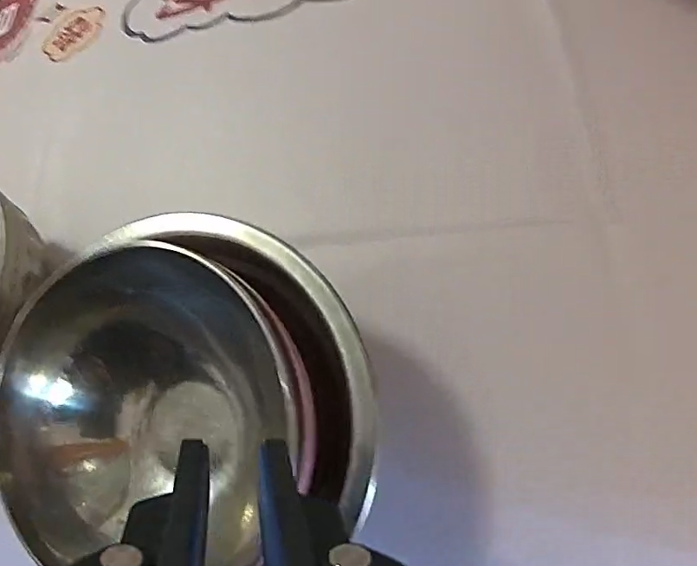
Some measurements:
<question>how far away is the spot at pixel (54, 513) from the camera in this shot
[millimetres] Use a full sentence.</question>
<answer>The camera is separated from the spot at pixel (54, 513) by 136 mm.</answer>
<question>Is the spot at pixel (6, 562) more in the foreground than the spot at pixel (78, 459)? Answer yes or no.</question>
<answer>no</answer>
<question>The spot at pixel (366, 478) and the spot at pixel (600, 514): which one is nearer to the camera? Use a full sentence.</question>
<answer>In this photo, of the spot at pixel (366, 478) and the spot at pixel (600, 514), the one closer to the camera is the spot at pixel (366, 478).</answer>
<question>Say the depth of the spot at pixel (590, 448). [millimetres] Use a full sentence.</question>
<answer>The spot at pixel (590, 448) appears at a camera distance of 169 mm.</answer>
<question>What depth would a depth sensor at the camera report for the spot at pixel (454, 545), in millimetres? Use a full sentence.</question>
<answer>The depth of the spot at pixel (454, 545) is 170 mm.</answer>
